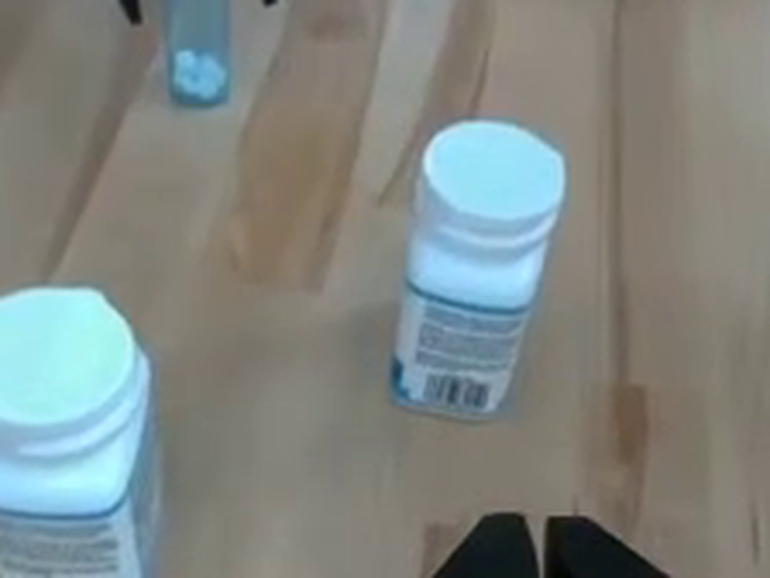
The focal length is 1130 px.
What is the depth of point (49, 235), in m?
0.38
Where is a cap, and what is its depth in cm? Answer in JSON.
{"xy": [496, 170], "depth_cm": 30.4}
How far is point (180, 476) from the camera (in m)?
0.33
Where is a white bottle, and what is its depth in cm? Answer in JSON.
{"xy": [53, 373], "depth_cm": 24.3}
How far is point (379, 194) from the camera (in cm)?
41.2
